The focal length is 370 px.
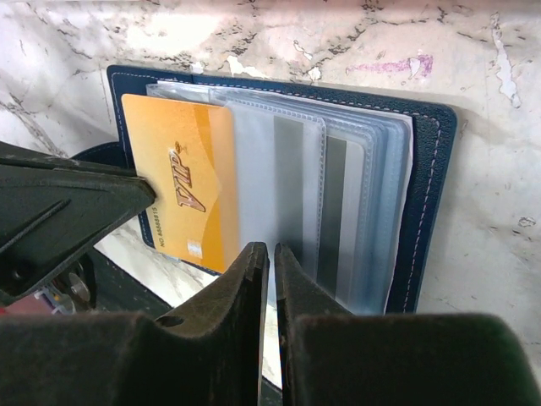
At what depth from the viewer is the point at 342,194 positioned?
0.12 meters

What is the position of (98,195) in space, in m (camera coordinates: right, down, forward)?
(-0.079, -0.003, 0.171)

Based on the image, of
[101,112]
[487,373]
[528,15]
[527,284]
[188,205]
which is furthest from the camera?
[101,112]

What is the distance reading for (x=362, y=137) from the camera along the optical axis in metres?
0.11

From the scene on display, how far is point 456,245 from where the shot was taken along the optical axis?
4.60 inches

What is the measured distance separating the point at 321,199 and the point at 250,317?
0.155 ft

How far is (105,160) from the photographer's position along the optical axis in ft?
0.67

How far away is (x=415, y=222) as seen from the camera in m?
0.11

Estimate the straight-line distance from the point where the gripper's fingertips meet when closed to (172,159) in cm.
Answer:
6.0

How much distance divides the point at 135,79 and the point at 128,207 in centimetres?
6.0

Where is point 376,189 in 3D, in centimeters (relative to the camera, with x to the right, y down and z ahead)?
(3.3, -0.4, 11.3)

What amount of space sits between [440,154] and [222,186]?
0.09 metres

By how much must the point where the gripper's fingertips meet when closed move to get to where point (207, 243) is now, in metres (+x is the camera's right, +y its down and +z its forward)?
(-0.031, 0.000, 0.030)

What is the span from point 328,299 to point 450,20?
3.08 inches

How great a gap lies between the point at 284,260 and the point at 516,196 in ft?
0.23

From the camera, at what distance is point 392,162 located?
0.11m

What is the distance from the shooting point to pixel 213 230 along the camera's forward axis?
172mm

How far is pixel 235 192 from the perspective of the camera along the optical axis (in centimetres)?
15.3

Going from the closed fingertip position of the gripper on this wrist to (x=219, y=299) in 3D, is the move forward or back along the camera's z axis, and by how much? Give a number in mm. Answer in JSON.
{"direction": "back", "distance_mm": 61}

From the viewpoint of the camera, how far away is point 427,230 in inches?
4.42

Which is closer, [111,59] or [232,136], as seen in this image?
[232,136]

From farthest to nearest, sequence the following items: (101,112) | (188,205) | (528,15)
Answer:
1. (101,112)
2. (188,205)
3. (528,15)

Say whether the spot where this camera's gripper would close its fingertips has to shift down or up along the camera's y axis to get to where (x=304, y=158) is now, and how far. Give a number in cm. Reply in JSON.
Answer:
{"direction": "up", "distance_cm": 3.5}

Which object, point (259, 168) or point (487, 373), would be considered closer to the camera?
point (487, 373)

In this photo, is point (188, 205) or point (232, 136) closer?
point (232, 136)

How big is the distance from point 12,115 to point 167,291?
0.18 m

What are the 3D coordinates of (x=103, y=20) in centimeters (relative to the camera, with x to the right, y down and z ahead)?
(-7.9, -8.7, 17.6)
